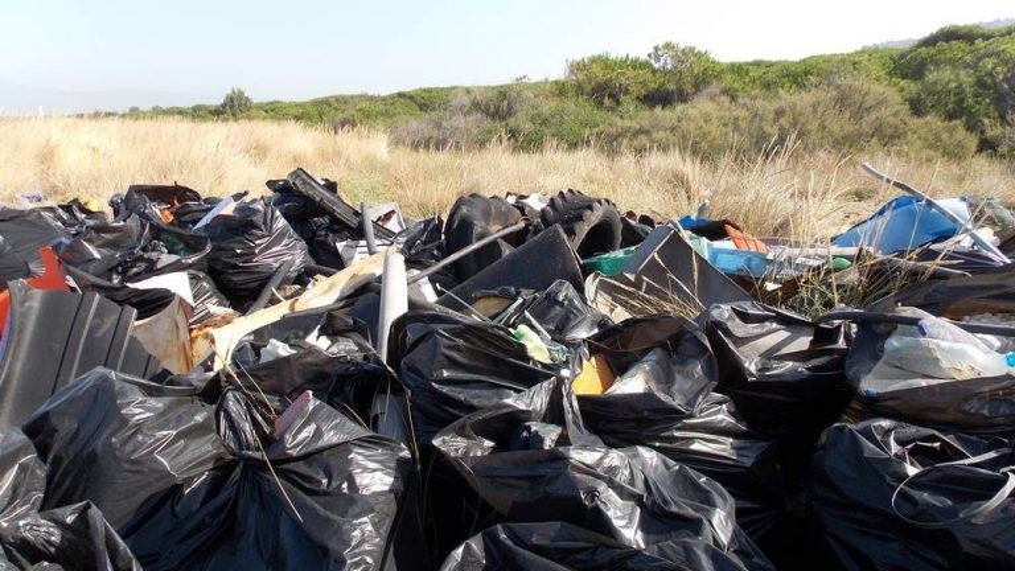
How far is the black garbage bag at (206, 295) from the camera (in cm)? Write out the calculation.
Endpoints: (195, 270), (195, 326)
Actual size ≈ 26.9 cm
Size in pixels = 326 - 270 = 56 px
Focal length ≈ 700 px
Distance from the camera = focal length · actual size / size in pixels = 700 · 26.9 / 56 = 336.2 cm
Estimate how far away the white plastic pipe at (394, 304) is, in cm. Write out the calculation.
Endpoints: (394, 251), (386, 360)
Actual size ≈ 37.0 cm
Size in pixels = √((394 - 386)² + (360 - 251)²) = 109 px
Distance from the camera = focal length · actual size / size in pixels = 700 · 37.0 / 109 = 237.6 cm
